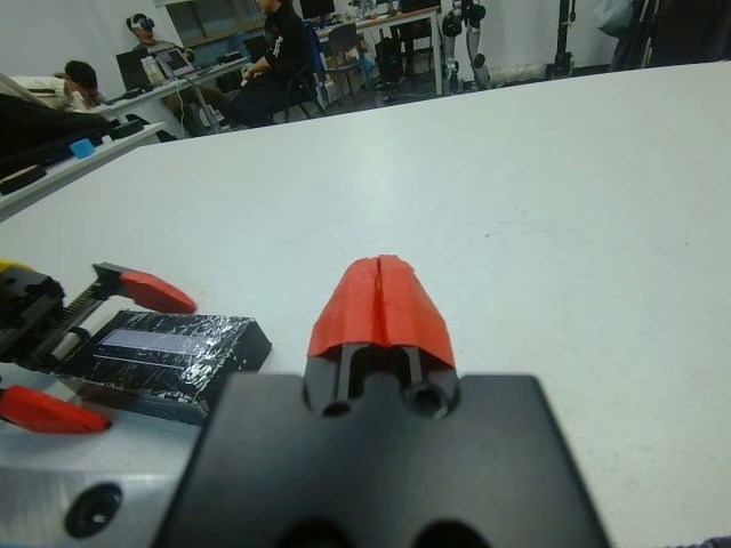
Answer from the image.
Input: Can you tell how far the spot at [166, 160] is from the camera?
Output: I'd say 666 mm.
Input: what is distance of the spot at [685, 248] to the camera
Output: I'd say 200 mm.
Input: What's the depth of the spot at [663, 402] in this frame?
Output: Maybe 134 mm.
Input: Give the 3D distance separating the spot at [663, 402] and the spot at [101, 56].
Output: The distance is about 3806 mm.
